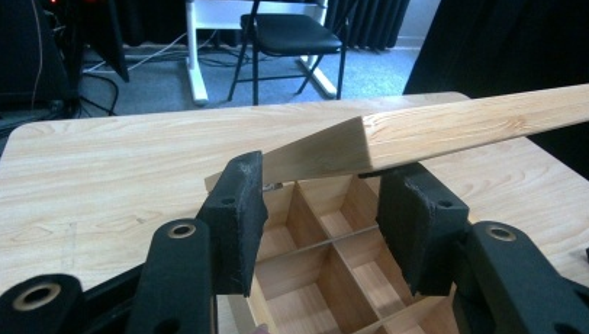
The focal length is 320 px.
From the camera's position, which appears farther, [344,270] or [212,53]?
[212,53]

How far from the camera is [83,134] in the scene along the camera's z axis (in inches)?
16.11

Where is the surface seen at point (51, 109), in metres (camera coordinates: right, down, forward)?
(-1.026, -0.242, 1.316)

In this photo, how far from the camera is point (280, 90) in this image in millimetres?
1755

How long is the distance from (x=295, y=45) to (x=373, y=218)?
40.66 inches

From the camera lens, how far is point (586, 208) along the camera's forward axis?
0.453 meters

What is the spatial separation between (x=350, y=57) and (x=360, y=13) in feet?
1.002

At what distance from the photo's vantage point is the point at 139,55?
5.896 feet

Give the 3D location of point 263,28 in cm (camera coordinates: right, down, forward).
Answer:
(-12.4, -55.1, 125.3)

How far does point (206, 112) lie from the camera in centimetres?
48.7

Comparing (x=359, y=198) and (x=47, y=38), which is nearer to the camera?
(x=359, y=198)

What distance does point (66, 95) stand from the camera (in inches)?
50.81

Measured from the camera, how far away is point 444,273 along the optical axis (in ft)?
0.255

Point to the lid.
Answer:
(451, 128)

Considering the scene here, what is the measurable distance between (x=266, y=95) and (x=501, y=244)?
5.556ft

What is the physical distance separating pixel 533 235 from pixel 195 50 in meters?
1.694

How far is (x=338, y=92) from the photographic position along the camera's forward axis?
5.011ft

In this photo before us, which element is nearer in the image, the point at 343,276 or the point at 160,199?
the point at 343,276
